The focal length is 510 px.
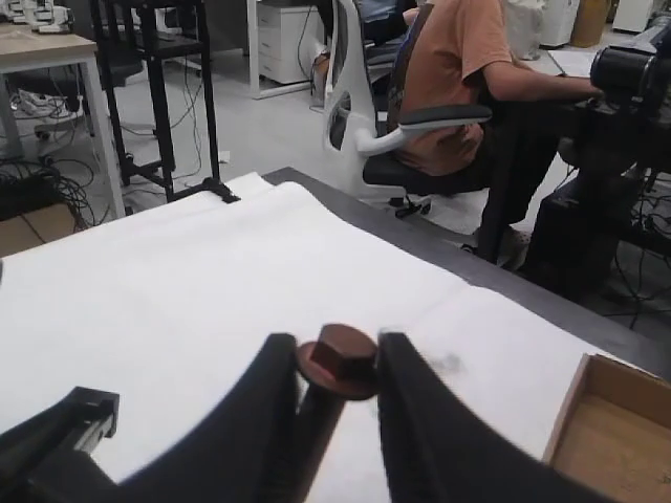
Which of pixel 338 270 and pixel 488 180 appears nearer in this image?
pixel 338 270

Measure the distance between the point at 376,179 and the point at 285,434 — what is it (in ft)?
4.727

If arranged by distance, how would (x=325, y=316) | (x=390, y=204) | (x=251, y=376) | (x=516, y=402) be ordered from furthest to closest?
1. (x=390, y=204)
2. (x=325, y=316)
3. (x=516, y=402)
4. (x=251, y=376)

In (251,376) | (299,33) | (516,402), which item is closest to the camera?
(251,376)

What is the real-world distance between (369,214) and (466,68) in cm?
72.8

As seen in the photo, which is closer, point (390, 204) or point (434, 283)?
point (434, 283)

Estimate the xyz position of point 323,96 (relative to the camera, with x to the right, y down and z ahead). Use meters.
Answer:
(-0.075, -0.801, 3.123)

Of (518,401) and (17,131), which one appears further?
(17,131)

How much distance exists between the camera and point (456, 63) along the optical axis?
135.0 centimetres

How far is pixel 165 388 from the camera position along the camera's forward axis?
44.7 cm

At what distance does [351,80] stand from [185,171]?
3.699 feet

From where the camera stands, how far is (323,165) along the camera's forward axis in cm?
239.7

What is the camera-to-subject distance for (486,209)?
1.447 metres

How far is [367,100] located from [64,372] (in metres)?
1.138

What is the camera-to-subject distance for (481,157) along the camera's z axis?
4.869 ft

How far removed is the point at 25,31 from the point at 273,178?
4.229 feet

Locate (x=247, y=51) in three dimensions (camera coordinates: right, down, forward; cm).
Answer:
(-61.6, -123.9, 361.6)

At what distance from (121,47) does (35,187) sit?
2.256 feet

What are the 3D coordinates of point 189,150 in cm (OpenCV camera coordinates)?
(-69.8, -37.3, 245.4)

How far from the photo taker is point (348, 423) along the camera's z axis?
1.379 ft

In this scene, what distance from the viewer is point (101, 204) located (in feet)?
6.751

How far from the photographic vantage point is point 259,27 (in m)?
3.151

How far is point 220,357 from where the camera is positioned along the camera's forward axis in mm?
480
